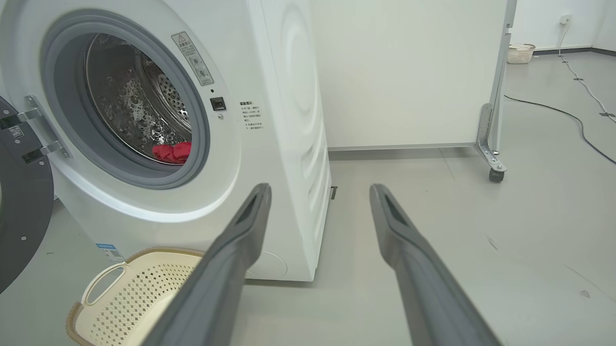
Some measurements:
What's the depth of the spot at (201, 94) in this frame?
41.0 cm
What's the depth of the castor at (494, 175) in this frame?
83.0 cm
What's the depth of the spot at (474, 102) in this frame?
86.8 cm
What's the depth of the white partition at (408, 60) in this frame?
83.1 cm
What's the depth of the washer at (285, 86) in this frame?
44.8 cm
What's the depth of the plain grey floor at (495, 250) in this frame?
61.2 cm
